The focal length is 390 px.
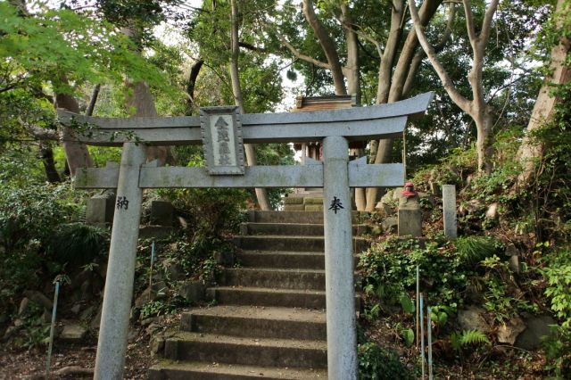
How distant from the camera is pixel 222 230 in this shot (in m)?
7.98

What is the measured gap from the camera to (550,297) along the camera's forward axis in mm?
5688

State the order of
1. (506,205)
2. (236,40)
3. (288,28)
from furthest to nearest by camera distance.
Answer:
1. (288,28)
2. (236,40)
3. (506,205)

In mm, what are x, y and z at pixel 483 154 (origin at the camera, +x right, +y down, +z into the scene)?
(4082, -728, 8070)

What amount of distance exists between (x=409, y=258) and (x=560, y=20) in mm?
4953

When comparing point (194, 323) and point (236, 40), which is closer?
point (194, 323)

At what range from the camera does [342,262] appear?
14.6 feet

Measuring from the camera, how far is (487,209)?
294 inches

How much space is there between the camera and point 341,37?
15180 mm

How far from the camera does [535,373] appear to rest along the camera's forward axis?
5027 mm

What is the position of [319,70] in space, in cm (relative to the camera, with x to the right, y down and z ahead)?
(145, -506, 1647)

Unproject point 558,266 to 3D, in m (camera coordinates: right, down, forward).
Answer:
(3.96, 1.10, 5.66)

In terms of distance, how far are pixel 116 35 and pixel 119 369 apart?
13.8 feet

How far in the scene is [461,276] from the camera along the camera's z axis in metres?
5.97

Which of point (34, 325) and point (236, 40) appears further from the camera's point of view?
point (236, 40)

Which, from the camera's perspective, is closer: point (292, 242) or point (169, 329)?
point (169, 329)

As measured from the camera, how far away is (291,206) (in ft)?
34.6

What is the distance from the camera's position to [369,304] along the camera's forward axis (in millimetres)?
6070

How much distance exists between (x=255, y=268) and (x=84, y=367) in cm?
306

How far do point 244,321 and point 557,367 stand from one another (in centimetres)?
397

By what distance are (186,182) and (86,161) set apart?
5.76 meters

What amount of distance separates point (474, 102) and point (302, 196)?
16.3 ft

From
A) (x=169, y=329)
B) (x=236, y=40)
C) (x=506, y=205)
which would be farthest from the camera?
(x=236, y=40)
